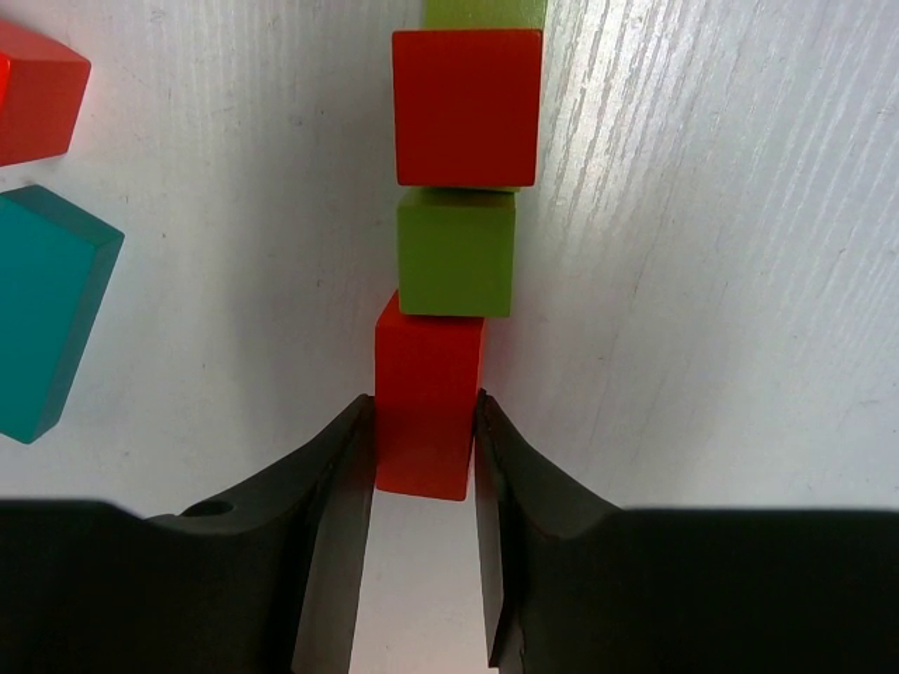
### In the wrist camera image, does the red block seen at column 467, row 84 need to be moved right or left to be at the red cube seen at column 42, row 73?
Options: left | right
left

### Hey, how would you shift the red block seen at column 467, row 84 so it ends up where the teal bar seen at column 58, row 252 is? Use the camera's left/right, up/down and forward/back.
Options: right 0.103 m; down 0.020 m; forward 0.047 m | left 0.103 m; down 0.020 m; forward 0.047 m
left 0.103 m; down 0.020 m; forward 0.047 m

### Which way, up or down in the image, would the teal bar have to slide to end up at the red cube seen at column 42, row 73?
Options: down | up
up

